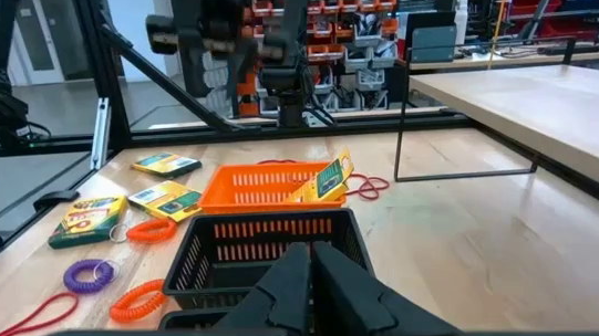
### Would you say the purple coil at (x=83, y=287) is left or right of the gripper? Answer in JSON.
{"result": "left"}

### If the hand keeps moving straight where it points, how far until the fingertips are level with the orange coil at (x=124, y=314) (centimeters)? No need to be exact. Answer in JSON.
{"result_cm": 16}

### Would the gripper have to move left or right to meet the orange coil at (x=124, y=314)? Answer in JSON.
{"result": "left"}

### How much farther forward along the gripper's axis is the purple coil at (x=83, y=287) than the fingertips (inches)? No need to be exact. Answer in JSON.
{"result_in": 8}

